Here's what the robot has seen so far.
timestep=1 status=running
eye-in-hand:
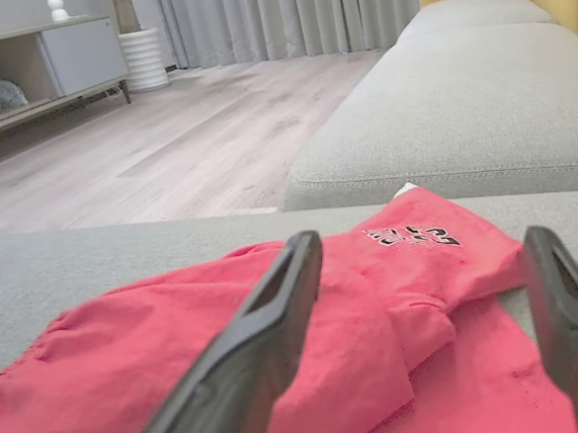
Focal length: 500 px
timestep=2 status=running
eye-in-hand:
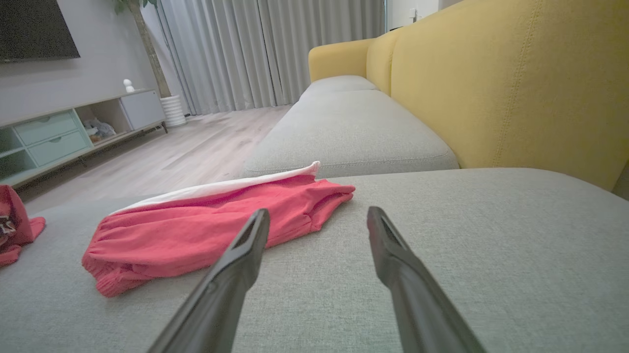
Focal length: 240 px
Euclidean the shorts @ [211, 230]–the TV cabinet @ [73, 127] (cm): 241.1
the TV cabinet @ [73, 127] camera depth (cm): 179.6
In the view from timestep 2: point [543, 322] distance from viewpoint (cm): 16.9
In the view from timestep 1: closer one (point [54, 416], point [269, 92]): point [54, 416]
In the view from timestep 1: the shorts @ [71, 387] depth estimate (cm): 20.5
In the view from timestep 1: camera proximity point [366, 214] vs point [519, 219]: point [519, 219]
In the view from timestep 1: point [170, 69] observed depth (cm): 418.4
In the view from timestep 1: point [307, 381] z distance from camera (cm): 20.3
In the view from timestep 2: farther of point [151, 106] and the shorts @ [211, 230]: point [151, 106]
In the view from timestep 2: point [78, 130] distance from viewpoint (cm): 183.3
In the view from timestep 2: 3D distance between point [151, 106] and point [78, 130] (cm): 84.0
